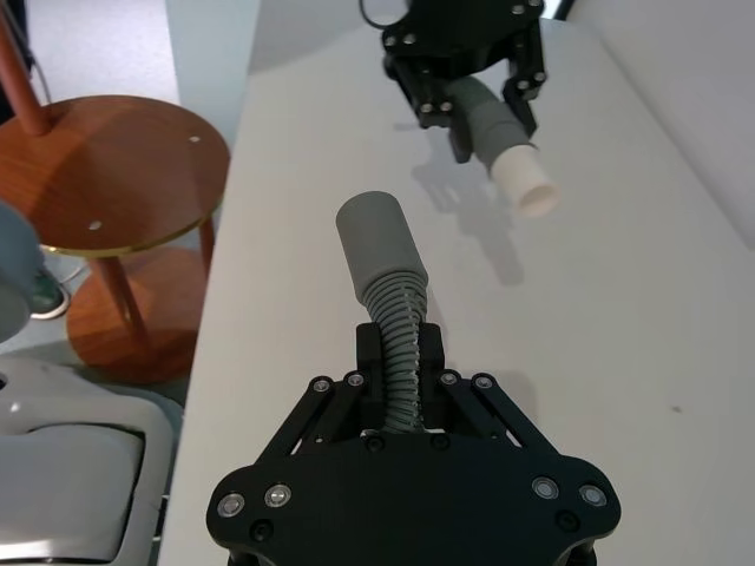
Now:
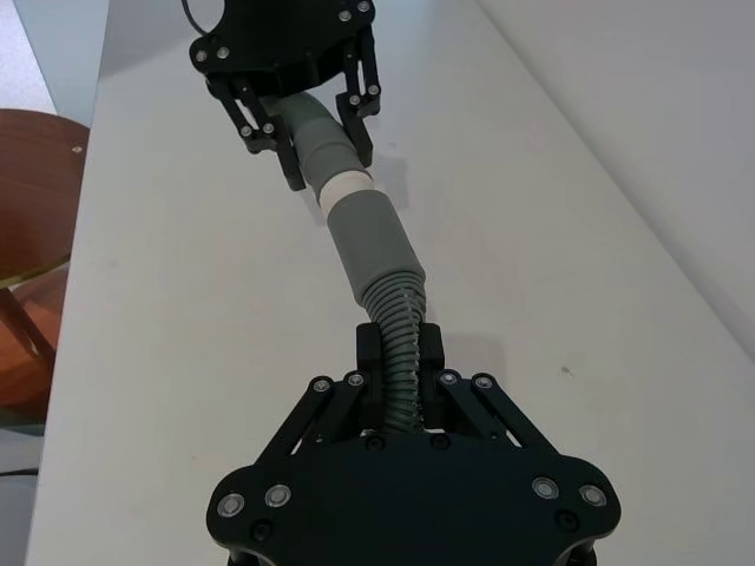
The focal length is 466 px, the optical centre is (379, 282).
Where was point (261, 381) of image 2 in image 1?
hidden
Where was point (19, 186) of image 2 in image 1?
[142, 166]
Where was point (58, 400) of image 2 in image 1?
[207, 354]
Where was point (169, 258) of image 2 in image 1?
[306, 242]
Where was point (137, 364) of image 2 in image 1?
[275, 334]
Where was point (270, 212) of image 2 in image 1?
hidden
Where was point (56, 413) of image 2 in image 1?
[204, 365]
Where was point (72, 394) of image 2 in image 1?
[218, 351]
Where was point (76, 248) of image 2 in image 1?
[226, 221]
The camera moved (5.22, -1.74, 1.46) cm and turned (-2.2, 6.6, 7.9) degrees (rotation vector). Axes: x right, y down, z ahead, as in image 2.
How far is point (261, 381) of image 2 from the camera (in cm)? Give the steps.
Match in image 1: hidden, so can't triangulate
Depth by eye: about 29.8 cm
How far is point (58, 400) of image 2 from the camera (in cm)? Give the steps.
Match in image 1: (207, 354)
Lens distortion: small
Without the rotation = (207, 354) rotated by (2.2, -6.6, -7.9) degrees = (156, 367)
Parallax in x = 156 - 58 = 98 px
Pixels from centre = 156 - 379 = -223 px
Depth = (focal length * move right - pixels from centre * move ahead) / parallax = (466 * 5.22 - (-223) * 1.46) / 98 = (2432.52 - (-325.58)) / 98 = 2758.1 / 98 = 28.1 cm
